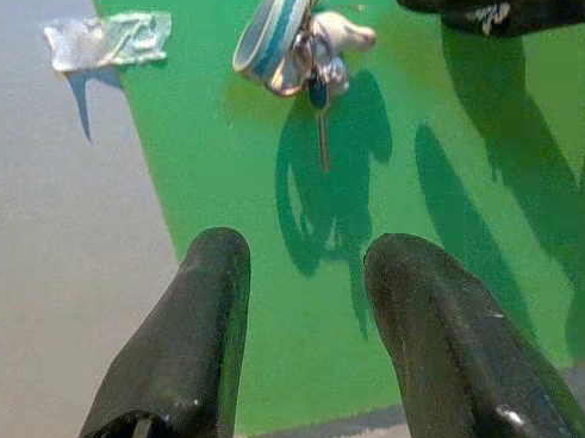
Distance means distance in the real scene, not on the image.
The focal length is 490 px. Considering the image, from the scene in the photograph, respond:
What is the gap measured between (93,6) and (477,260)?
0.255 meters

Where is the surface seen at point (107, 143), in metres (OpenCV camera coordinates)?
(-0.099, -0.041, 0.257)

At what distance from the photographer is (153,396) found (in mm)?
58

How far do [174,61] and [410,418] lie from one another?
0.208m

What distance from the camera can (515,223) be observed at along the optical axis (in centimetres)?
29.6

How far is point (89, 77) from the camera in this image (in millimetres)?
243

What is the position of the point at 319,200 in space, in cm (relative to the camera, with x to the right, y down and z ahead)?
(1.5, -1.1, 27.8)

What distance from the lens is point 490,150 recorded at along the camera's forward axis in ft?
0.912

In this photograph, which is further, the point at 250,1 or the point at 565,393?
the point at 250,1

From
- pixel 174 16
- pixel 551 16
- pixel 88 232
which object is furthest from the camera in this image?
pixel 88 232

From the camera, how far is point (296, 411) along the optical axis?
1.102ft

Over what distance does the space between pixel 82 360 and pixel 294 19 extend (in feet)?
0.810

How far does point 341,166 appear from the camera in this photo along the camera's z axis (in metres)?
0.272

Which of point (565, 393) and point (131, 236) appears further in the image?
point (131, 236)

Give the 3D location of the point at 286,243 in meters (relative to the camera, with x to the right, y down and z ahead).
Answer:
(-0.004, 0.014, 0.286)

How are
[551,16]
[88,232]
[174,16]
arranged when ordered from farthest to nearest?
1. [88,232]
2. [174,16]
3. [551,16]

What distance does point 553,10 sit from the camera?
192 mm

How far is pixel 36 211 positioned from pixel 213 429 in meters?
0.250

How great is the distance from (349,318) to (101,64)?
205 millimetres

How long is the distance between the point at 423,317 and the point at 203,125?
20.1 centimetres

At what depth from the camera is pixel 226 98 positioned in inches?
9.84

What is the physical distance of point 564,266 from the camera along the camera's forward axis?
12.19 inches

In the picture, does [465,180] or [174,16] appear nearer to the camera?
[174,16]
